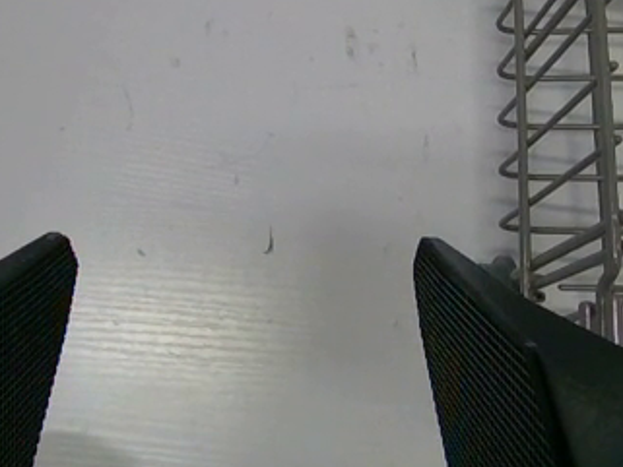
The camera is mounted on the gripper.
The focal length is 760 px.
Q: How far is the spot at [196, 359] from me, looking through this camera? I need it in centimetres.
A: 39.9 cm
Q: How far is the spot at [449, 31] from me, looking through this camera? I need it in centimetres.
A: 46.5 cm
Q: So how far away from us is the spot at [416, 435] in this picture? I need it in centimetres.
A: 40.1 cm
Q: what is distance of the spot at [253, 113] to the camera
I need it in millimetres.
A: 438 mm
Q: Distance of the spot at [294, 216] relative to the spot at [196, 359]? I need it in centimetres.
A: 9.4 cm
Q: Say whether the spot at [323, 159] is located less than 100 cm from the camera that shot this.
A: yes
